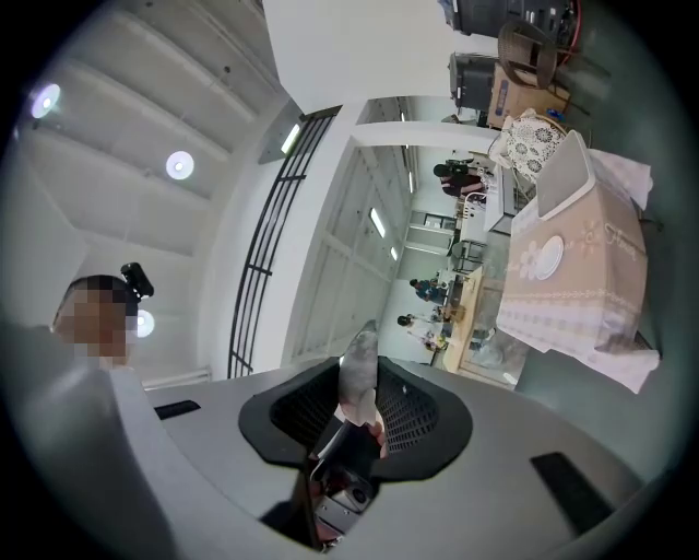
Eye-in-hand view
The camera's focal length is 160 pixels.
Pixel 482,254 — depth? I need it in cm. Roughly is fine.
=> Approx. 360 centimetres.
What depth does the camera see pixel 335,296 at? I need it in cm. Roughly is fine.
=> Approx. 295 centimetres.
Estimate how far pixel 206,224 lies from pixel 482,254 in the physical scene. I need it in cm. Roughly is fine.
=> Approx. 654 centimetres.
